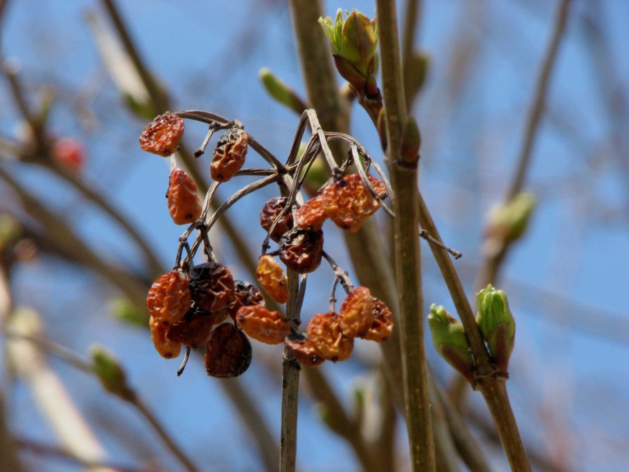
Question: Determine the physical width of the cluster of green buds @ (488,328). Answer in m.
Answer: 0.012 meters

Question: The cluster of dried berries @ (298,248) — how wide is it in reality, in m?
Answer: 0.039 meters

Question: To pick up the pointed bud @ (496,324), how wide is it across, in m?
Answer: 0.005 meters

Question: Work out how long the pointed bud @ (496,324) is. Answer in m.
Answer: 0.013 meters

